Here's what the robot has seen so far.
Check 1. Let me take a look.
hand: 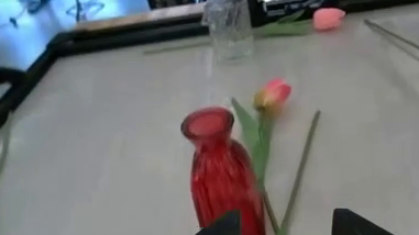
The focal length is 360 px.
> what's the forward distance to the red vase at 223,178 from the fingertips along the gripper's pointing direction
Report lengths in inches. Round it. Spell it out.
Six inches.
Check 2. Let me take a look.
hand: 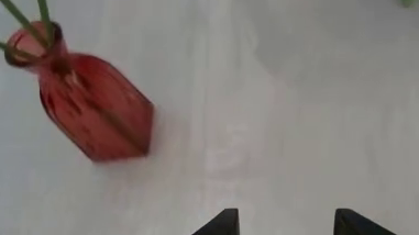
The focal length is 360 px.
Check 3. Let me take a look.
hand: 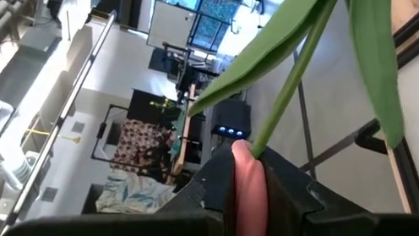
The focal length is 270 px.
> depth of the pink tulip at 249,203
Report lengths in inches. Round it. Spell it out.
Three inches.
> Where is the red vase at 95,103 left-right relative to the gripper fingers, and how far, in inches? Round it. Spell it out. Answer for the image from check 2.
Left five inches.
